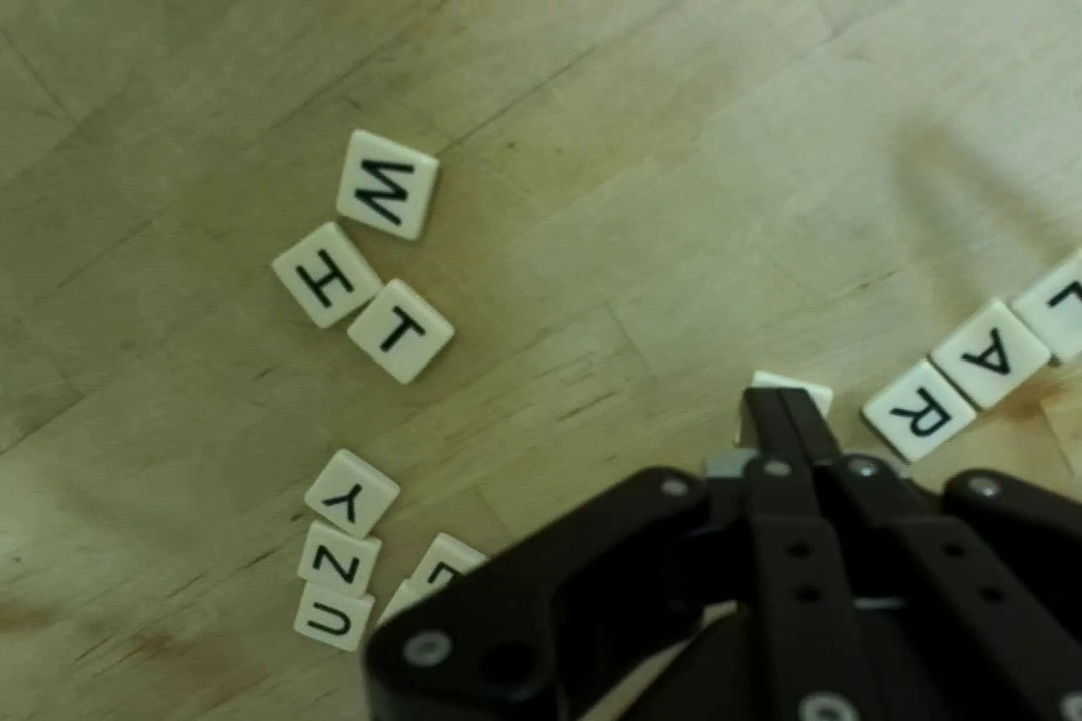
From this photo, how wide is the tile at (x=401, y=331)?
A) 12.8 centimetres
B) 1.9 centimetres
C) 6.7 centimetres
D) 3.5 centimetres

B)

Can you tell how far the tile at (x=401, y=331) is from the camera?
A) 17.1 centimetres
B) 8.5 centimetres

A)

